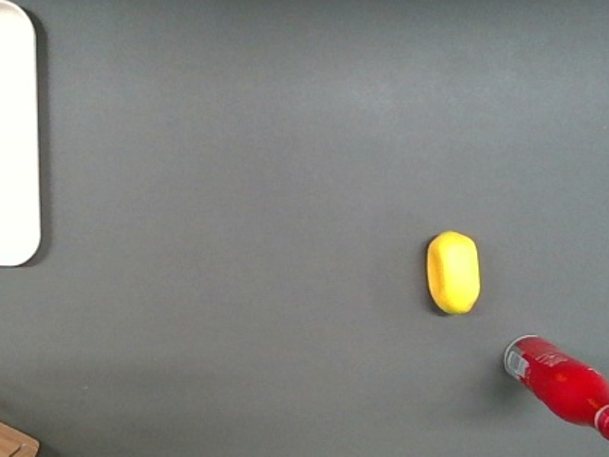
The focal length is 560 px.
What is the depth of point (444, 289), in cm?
53.4
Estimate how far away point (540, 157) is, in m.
0.555
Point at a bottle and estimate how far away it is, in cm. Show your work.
Pixel: (566, 383)
Edge pixels: (560, 417), (591, 368)
Span in pixels = sqrt((591 - 560)^2 + (417 - 368)^2) = 58 px
Real span ≈ 5.0 cm
Distance from the camera = focal length * real span / span in pixels = 560 * 5.0 / 58 = 48.3 cm
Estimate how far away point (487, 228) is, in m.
0.567
